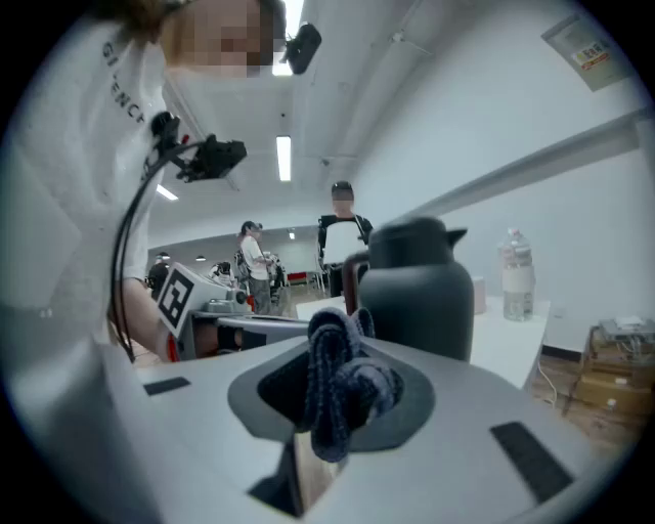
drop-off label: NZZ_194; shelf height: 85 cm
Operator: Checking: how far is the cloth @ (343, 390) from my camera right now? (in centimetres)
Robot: 6.6 cm
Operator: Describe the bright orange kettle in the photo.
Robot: The kettle isn't orange; it is dark grey with a lid and a spout.
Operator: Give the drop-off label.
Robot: NZZ_194
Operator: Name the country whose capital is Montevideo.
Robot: Uruguay
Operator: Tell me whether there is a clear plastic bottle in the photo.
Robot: Yes, there is a clear plastic bottle.
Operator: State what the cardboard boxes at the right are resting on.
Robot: The cardboard boxes are on the floor.
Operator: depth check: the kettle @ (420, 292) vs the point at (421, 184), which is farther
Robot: the point at (421, 184)
